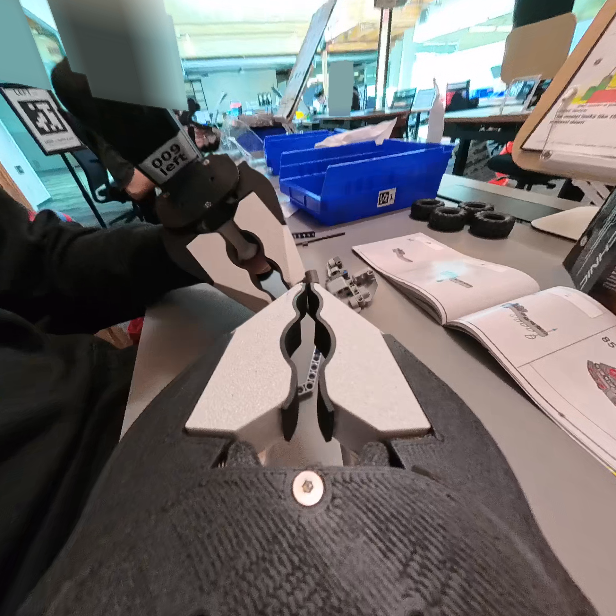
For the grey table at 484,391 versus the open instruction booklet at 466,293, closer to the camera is the grey table.
